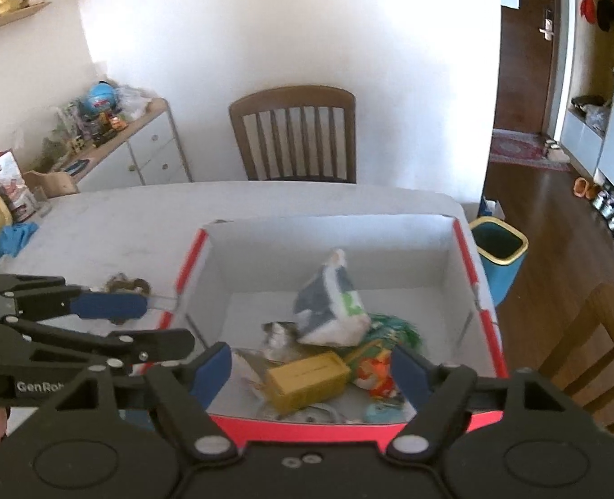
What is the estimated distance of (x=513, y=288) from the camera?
127.7cm

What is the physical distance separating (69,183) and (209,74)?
67.4 centimetres

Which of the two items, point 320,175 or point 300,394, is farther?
point 320,175

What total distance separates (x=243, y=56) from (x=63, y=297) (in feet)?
3.848

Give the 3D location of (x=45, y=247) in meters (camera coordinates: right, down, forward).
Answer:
(-0.617, -0.017, 0.614)

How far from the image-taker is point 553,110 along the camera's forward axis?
6.942ft

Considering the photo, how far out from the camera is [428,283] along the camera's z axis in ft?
1.274

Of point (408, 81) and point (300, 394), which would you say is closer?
point (300, 394)

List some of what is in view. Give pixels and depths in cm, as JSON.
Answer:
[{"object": "yellow carton", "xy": [307, 380], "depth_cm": 26.9}, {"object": "green bag", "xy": [392, 328], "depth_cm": 31.0}, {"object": "crumpled silver wrapper", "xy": [280, 335], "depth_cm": 31.8}, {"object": "worktop", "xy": [140, 224], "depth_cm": 60.0}, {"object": "box", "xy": [451, 269], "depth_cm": 34.1}]

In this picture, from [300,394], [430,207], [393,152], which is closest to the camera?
[300,394]

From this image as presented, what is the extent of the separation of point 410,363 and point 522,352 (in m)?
1.270

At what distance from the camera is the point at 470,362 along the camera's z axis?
26.0cm

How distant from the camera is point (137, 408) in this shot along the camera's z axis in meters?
0.075

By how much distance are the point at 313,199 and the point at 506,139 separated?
2.534 metres

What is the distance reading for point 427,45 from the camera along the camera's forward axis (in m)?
0.936

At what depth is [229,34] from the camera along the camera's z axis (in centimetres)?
102.2

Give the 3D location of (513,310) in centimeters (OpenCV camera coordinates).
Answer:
(86.5, 24.2, 119.2)

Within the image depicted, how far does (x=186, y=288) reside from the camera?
0.312 m
